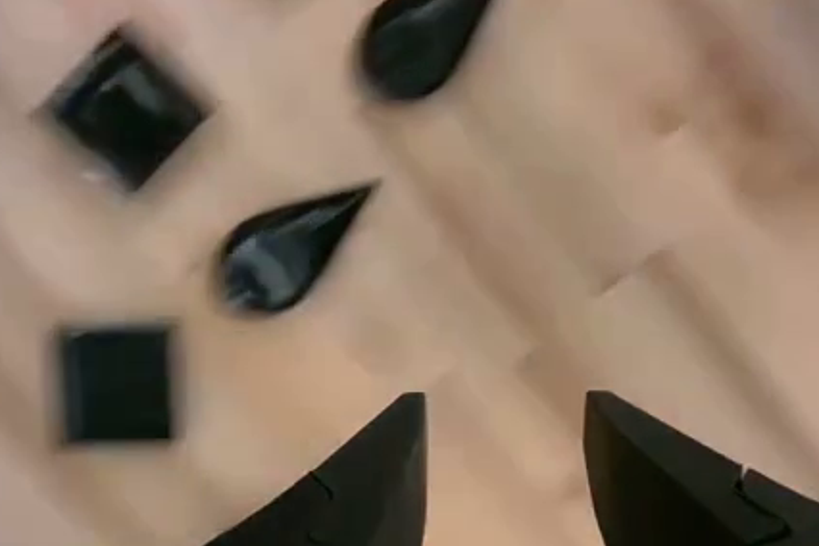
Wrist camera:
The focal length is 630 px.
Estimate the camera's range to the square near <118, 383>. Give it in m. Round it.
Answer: Roughly 0.32 m from the viewpoint.
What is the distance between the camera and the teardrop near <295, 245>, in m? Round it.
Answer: That's 0.31 m.
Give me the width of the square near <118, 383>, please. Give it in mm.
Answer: Best guess: 57 mm.
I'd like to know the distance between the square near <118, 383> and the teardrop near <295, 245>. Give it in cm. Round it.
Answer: approx 12 cm
